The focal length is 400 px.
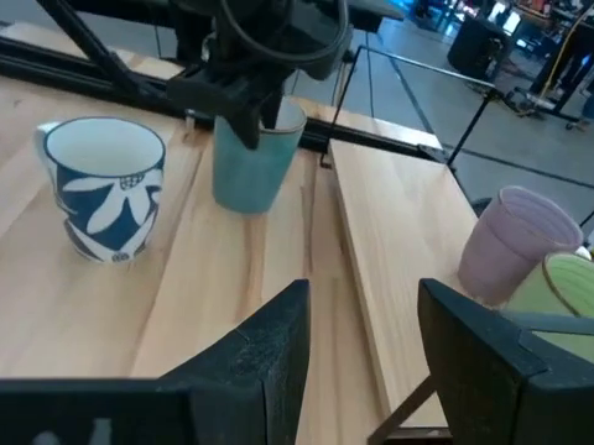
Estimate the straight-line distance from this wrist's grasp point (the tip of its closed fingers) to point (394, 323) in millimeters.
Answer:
262

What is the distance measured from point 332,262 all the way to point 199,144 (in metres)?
0.253

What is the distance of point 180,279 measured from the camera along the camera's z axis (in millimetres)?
385

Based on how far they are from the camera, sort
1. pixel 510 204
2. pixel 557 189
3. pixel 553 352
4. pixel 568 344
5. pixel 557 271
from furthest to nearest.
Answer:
pixel 557 189
pixel 510 204
pixel 557 271
pixel 568 344
pixel 553 352

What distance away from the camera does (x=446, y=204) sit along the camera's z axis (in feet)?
1.741

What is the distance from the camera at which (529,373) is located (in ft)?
0.183

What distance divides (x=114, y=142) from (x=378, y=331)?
0.282 meters

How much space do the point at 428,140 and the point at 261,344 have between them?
754 millimetres

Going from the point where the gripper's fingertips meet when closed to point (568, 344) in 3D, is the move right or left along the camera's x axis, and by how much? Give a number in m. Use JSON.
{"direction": "right", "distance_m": 0.166}

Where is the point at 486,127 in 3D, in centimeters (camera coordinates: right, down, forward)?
(166.4, -83.0, 337.3)

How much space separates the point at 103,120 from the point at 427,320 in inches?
13.66

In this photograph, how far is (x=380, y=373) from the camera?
315 millimetres

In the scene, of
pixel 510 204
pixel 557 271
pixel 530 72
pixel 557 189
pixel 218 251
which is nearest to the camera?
pixel 557 271

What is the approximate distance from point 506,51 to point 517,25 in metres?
0.302

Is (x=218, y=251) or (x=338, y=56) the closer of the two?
(x=338, y=56)

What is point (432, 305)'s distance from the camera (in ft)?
0.298

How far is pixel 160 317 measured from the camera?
35.0cm

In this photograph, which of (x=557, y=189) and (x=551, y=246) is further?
(x=557, y=189)

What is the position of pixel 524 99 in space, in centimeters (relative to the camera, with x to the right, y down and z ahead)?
(230.8, -125.4, 387.3)

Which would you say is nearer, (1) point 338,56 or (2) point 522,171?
(1) point 338,56

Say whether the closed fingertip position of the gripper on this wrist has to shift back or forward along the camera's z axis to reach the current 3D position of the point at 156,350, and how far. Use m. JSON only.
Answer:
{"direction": "forward", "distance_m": 0.220}

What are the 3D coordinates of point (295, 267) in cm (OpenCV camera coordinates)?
(-0.1, 4.9, 43.3)

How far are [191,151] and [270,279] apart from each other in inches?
9.04

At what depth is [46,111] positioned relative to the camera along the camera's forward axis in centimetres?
52.5

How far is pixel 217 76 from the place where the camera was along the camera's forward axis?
11.85 inches

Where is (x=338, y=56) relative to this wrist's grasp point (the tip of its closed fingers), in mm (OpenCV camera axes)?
(13, -151, 208)

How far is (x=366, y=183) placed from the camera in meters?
0.514
